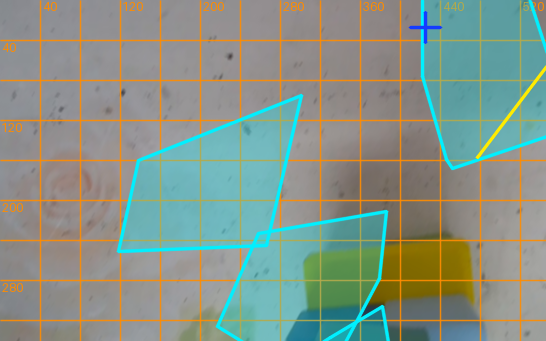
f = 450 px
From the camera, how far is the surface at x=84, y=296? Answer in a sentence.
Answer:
The distance from the camera to the surface at x=84, y=296 is 23.4 cm.
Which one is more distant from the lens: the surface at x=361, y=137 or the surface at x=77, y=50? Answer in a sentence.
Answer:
Comparing the surface at x=77, y=50 and the surface at x=361, y=137, the more distant object is the surface at x=77, y=50.
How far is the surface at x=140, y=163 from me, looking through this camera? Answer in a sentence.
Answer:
Along the camera's viewing axis, the surface at x=140, y=163 is 22.6 cm out.
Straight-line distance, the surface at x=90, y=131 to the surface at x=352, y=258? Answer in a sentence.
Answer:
Measured in 3D, the distance from the surface at x=90, y=131 to the surface at x=352, y=258 is 13.8 cm.
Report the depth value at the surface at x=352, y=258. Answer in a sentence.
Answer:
Looking through the camera, the surface at x=352, y=258 is about 16.0 cm away.
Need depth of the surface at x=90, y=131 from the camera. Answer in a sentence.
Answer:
The estimated depth of the surface at x=90, y=131 from the camera is 23.1 cm.
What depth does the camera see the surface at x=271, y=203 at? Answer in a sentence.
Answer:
In camera coordinates, the surface at x=271, y=203 has a depth of 21.2 cm.
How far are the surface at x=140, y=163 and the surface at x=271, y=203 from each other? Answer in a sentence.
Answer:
The surface at x=140, y=163 and the surface at x=271, y=203 sit about 6.3 cm from each other.
